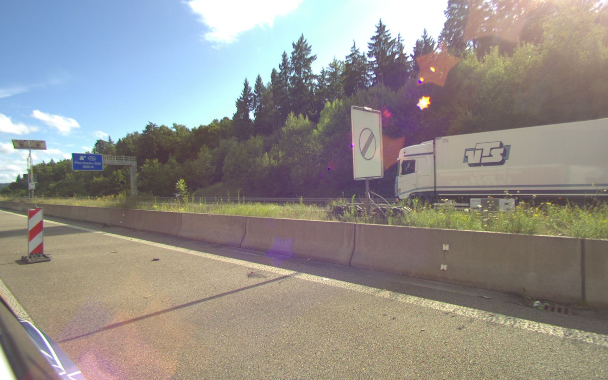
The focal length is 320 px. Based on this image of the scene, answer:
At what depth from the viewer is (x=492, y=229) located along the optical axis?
532cm

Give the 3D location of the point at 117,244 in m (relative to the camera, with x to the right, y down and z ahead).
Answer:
(-5.46, 1.63, 9.53)

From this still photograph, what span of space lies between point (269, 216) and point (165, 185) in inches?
2136

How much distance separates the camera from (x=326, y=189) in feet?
113

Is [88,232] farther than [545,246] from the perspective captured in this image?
Yes

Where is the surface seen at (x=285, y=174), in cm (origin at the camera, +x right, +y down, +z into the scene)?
(-166, -165, 3720)

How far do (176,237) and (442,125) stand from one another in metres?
26.4

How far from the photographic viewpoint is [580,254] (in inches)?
166

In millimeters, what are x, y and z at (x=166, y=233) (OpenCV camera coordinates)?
(-4773, 1553, 11376)

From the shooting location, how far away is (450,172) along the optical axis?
1591 cm

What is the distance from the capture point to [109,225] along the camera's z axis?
48.8 feet

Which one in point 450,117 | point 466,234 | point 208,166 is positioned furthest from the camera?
point 208,166

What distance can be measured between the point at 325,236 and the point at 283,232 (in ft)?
4.32

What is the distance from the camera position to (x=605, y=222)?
14.4ft

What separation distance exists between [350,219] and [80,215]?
18.5m

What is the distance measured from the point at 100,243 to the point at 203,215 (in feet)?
10.6

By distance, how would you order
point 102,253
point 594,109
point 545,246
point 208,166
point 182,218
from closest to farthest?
point 545,246 → point 102,253 → point 182,218 → point 594,109 → point 208,166

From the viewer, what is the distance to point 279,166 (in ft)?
125

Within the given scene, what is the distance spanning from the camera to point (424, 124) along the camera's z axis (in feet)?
83.7

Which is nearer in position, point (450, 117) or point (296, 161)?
point (450, 117)

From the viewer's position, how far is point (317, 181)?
118ft

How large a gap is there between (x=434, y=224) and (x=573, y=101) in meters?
21.5

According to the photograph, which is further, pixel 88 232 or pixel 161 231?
pixel 88 232
